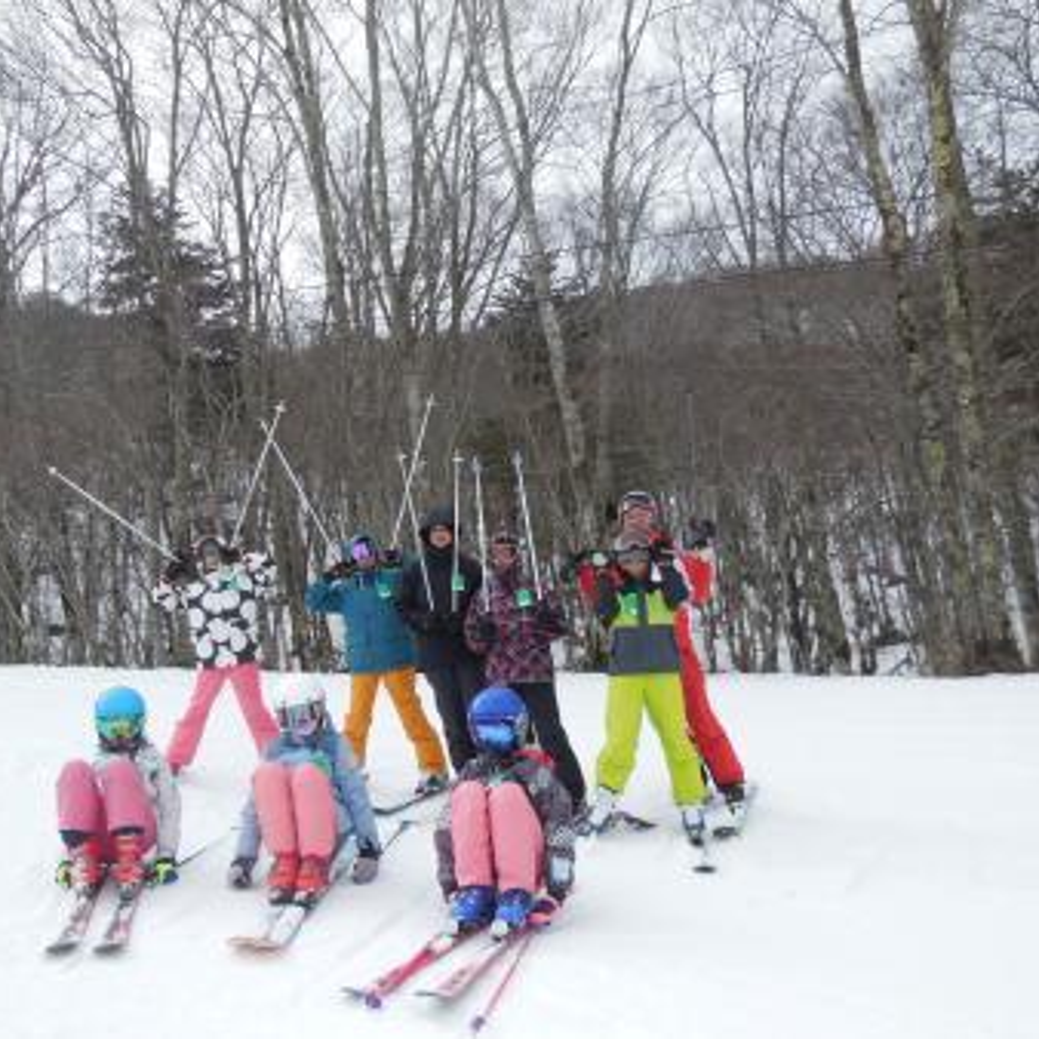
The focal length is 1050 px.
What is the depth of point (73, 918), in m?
4.723
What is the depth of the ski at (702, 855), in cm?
532.4
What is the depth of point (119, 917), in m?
4.660
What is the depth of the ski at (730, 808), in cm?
568.9
